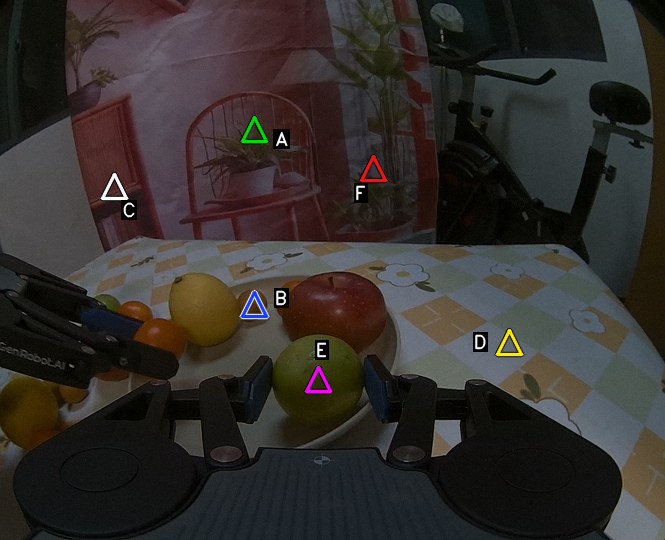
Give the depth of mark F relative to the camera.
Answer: About 1028 millimetres from the camera.
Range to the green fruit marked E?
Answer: About 126 millimetres.
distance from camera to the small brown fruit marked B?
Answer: Roughly 264 millimetres from the viewpoint.
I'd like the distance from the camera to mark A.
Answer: I'd say 834 millimetres.
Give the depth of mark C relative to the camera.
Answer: The depth is 736 millimetres.
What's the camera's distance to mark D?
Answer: That's 205 millimetres.
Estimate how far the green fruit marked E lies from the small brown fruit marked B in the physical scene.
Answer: It's about 151 millimetres.
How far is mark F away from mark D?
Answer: Estimated: 950 millimetres.
